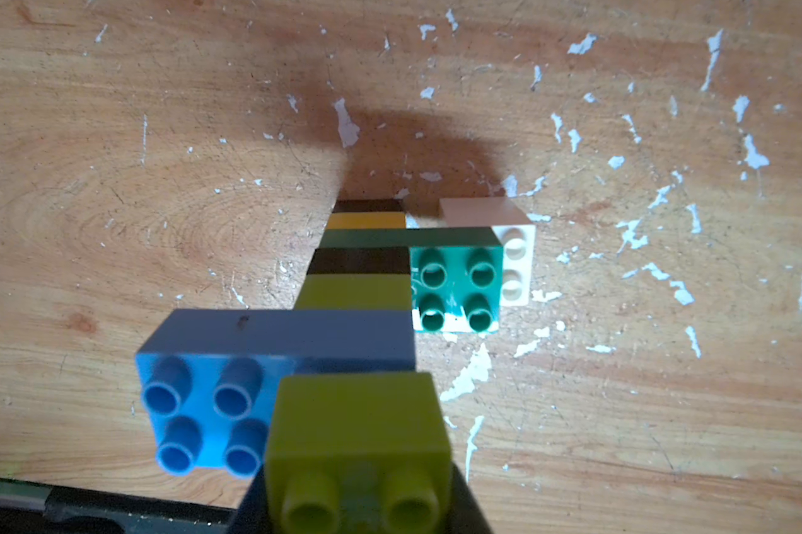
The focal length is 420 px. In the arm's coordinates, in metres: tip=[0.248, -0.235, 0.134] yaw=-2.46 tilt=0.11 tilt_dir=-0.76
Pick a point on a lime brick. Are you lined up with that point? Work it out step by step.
Lime brick: pixel (357, 470)
Spot straight below the gripper: (357, 261)
Gap right in the picture ≈ 0.001 m
Gap up in the picture ≈ 0.030 m (as if seen from straight overhead; perspective puts the point's pixel below the landing spot)
Picture right, in the arm's axes = (cos(yaw), sin(yaw)) = (cos(-2.46), sin(-2.46)) = (-0.777, -0.630)
Picture up, in the arm's axes = (-sin(yaw), cos(yaw)) = (0.630, -0.777)
Move = gap right * picture right + gap up * picture up = 0.001 * (-0.777, -0.630) + 0.030 * (0.630, -0.777) = (0.018, -0.024) m
Goal = tip + move = (0.248, -0.235) + (0.018, -0.024) = (0.266, -0.259) m
Length of the move = sqrt(0.018^2 + (-0.024)^2) = 0.030 m
Lined up (within 0.02 m)? 0.030 >= 0.02, so no
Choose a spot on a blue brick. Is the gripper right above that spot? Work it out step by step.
Blue brick: pixel (214, 360)
Spot straight below the gripper: (357, 261)
Gap right in the picture ≈ -0.027 m
Gap up in the picture ≈ 0.032 m (as if seen from straight overhead; perspective puts the point's pixel below the landing spot)
Picture right, in the arm's axes = (cos(yaw), sin(yaw)) = (cos(-2.46), sin(-2.46)) = (-0.777, -0.630)
Picture up, in the arm's axes = (-sin(yaw), cos(yaw)) = (0.630, -0.777)
Move = gap right * picture right + gap up * picture up = -0.027 * (-0.777, -0.630) + 0.032 * (0.630, -0.777) = (0.041, -0.008) m
Goal = tip + move = (0.248, -0.235) + (0.041, -0.008) = (0.289, -0.243) m
Length of the move = sqrt(0.041^2 + (-0.008)^2) = 0.042 m
Lined up (within 0.02 m)? 0.042 >= 0.02, so no
